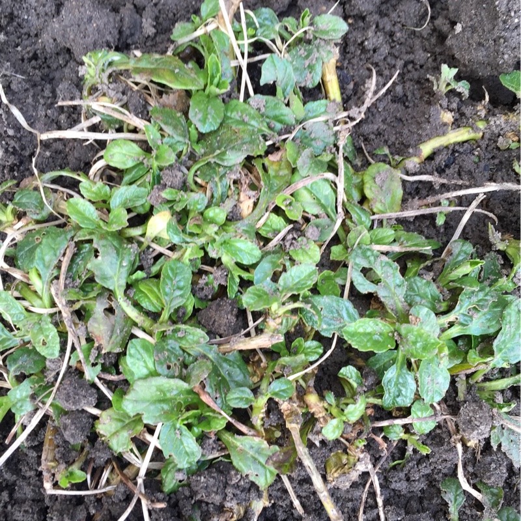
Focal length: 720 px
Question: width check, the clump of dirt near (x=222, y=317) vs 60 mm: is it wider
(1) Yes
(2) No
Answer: 2

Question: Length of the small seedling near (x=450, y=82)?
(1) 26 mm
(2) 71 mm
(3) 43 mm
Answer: 1

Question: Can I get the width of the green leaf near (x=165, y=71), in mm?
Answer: 16 mm

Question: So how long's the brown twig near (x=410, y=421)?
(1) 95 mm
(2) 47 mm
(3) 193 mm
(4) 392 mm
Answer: 2

